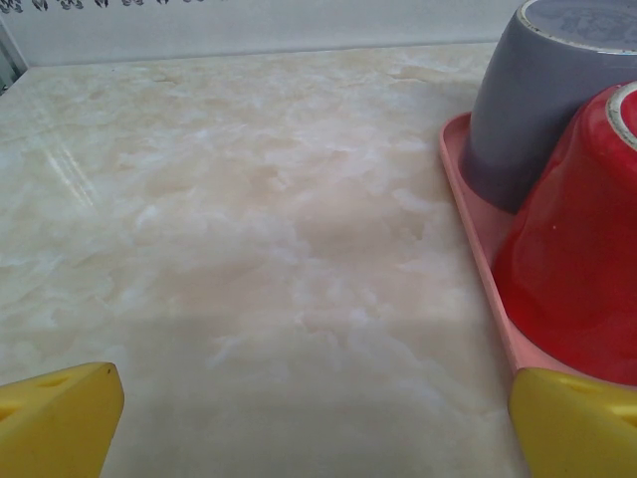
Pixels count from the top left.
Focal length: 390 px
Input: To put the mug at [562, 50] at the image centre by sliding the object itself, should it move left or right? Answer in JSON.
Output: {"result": "left"}
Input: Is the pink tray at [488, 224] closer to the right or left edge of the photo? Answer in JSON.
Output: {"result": "right"}
